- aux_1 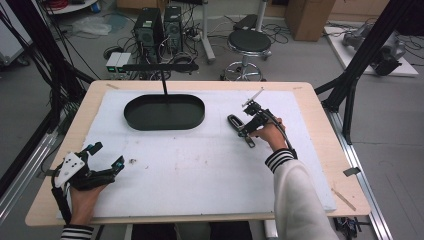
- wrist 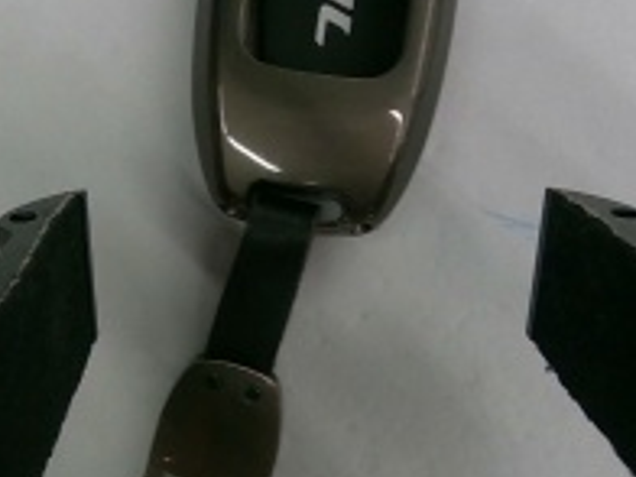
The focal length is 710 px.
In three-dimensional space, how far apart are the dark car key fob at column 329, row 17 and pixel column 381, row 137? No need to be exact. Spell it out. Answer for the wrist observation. twenty millimetres
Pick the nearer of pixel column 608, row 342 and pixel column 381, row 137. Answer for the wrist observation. pixel column 608, row 342
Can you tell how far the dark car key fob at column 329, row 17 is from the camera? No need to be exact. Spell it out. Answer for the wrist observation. one hundred nine millimetres
